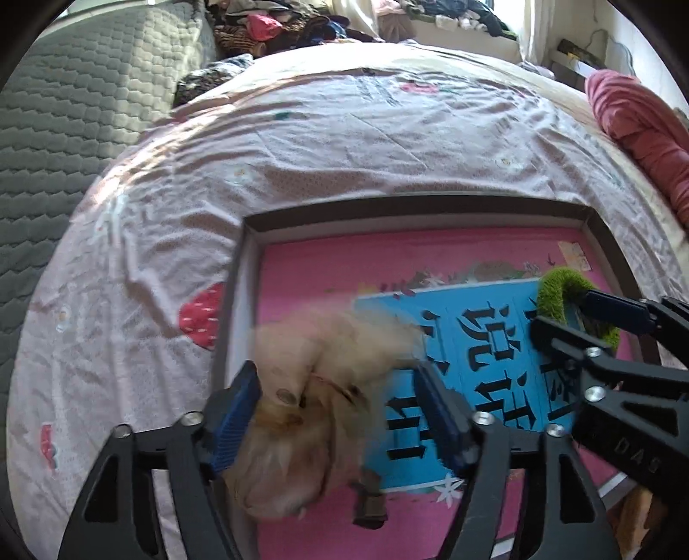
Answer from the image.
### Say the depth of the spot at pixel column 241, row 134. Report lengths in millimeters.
284 millimeters.

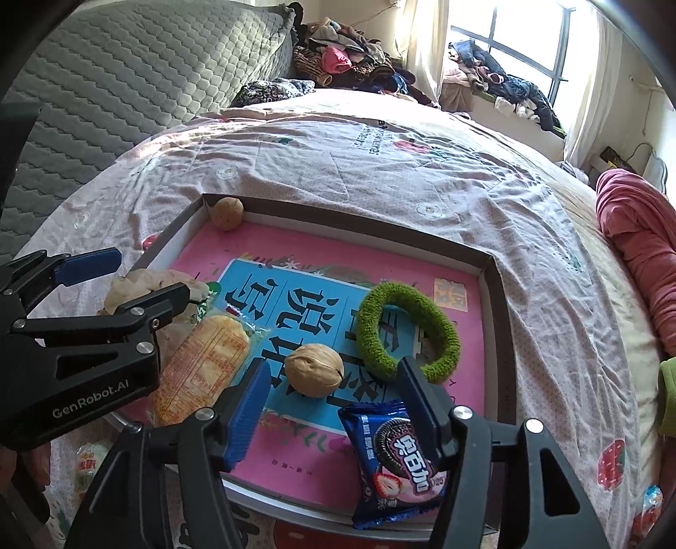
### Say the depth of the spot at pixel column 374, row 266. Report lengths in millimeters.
229 millimeters.

